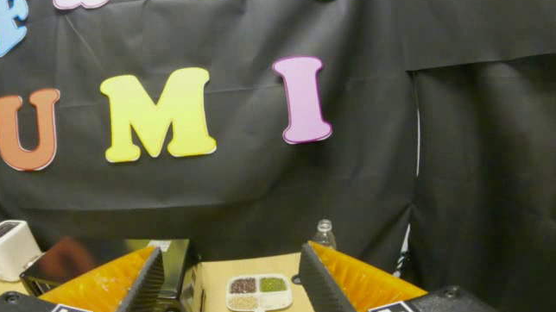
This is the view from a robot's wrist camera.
the oven at (181, 296)-the compartment dish at (260, 292) closer to camera ... the oven
pixel (229, 212) camera depth ... 84 cm
camera range to pixel (72, 232) ... 71 cm
pixel (189, 34) distance to camera ... 77 cm
measured distance the compartment dish at (260, 292) to the oven at (181, 296) ... 28 cm
viewer distance to pixel (81, 290) ... 8 cm
pixel (80, 201) depth ... 72 cm
pixel (307, 87) depth ... 86 cm
